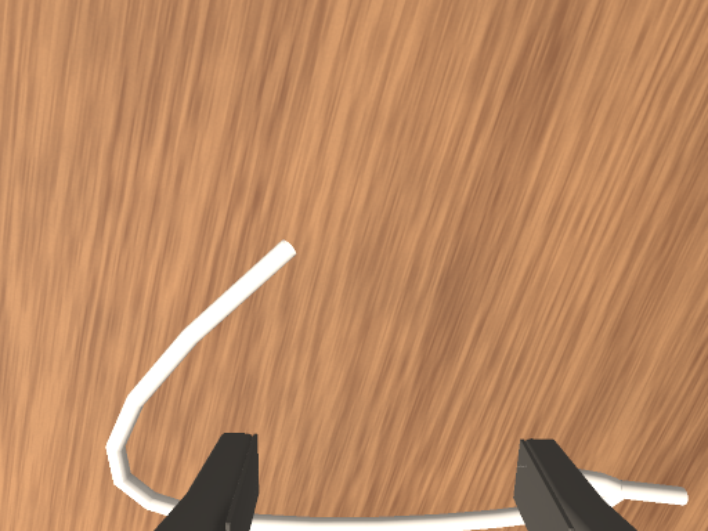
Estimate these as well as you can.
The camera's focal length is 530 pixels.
d(the surface at (42, 22), the surface at (353, 40)):
76 mm.
the surface at (38, 60) observed depth:
132 mm.
distance from the surface at (639, 285) to the surface at (125, 331):
148 mm.
depth of the surface at (227, 47):
131 mm.
which farther the surface at (639, 285) or the surface at (42, 22):
The surface at (639, 285).
the surface at (353, 40) depth from viewpoint:
131 mm.
